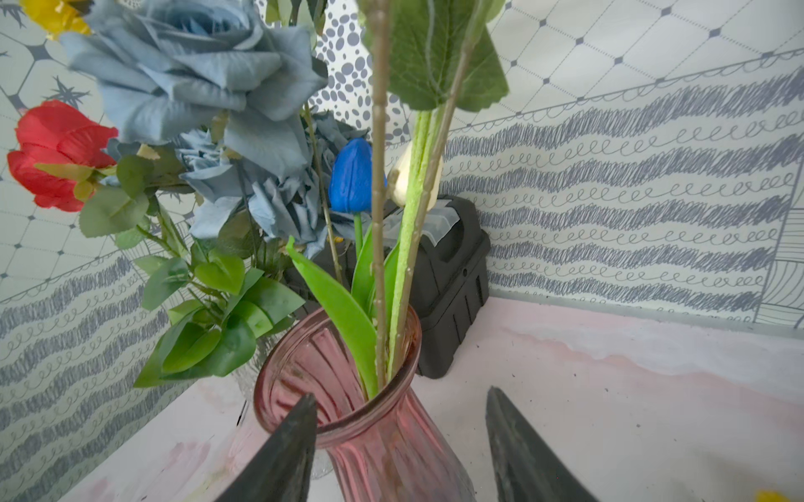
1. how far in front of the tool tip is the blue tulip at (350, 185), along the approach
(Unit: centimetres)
Around 9.7cm
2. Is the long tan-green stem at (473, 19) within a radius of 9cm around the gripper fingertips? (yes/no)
No
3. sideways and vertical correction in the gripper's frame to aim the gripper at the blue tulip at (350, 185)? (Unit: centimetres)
Left 2.9cm, then up 4.4cm
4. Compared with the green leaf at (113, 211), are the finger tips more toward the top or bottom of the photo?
Bottom
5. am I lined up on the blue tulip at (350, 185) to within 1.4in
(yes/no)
No
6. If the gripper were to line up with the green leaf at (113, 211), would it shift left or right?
Left
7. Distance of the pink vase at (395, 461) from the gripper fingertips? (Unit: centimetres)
Around 10.0cm
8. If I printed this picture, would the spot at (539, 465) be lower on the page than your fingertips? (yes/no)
Yes
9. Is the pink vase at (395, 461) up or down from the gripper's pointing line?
Down
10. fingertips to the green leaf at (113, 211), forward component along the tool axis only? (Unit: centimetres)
Around 15.2cm
